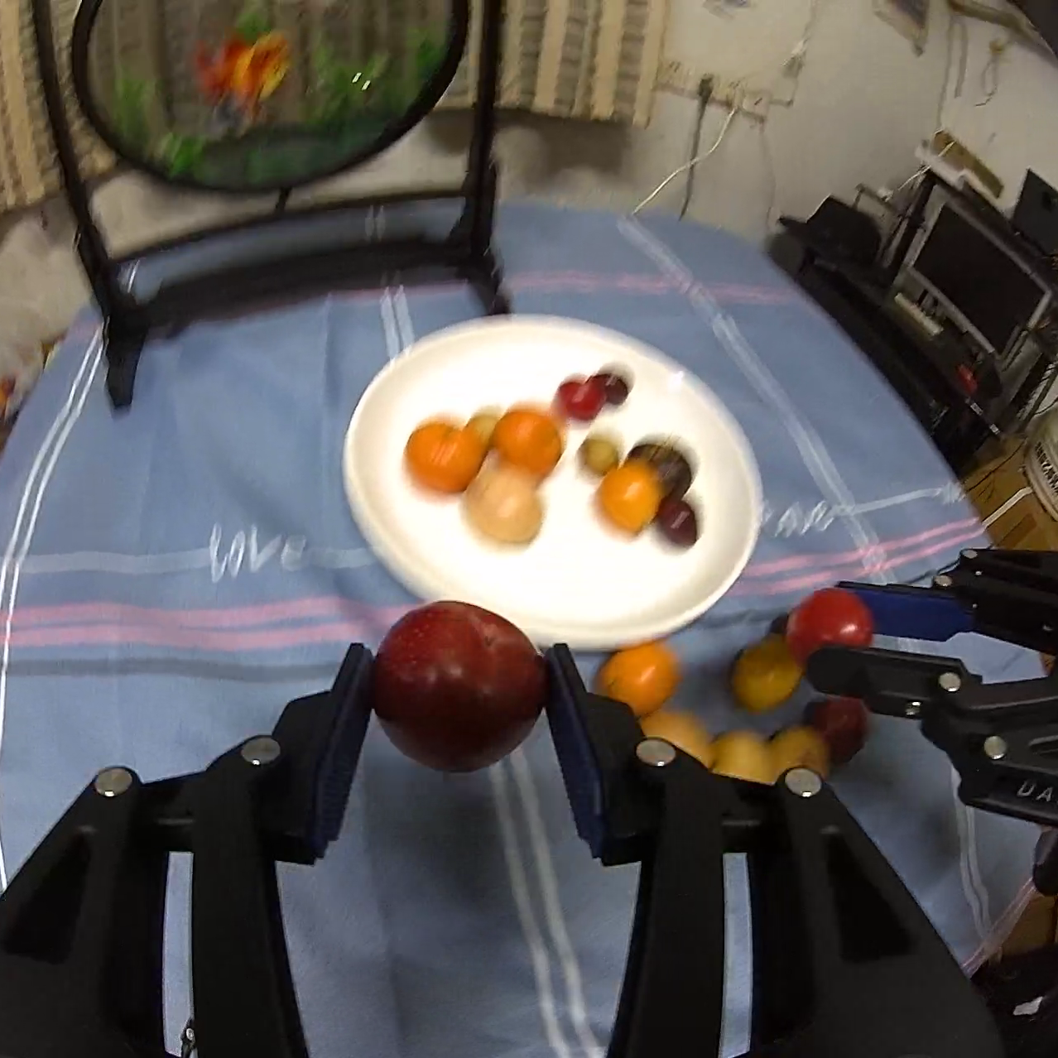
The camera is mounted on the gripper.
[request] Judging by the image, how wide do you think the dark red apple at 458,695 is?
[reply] About 1.6 inches
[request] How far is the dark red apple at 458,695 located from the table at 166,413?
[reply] About 13.9 inches
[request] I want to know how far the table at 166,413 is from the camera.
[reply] About 13.5 inches
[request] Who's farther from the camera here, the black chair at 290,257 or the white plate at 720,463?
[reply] The black chair
